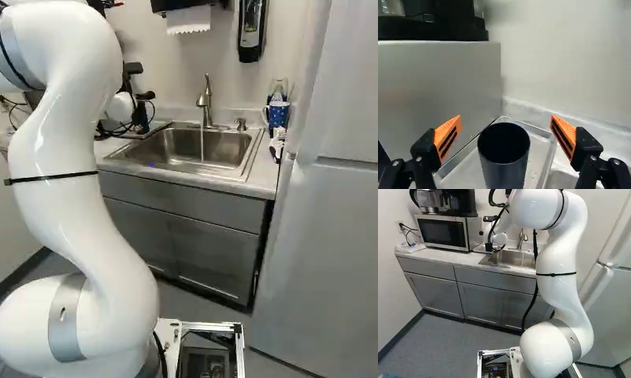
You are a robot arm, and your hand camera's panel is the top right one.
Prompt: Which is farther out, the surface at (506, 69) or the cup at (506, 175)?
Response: the surface at (506, 69)

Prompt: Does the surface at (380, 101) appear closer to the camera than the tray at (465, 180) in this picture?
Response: yes

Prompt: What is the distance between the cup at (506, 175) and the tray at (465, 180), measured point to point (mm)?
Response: about 193 mm

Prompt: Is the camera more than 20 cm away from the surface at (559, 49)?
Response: yes

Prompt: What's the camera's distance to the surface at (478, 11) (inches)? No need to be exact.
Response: about 13 in

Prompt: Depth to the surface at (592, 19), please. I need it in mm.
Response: about 289 mm

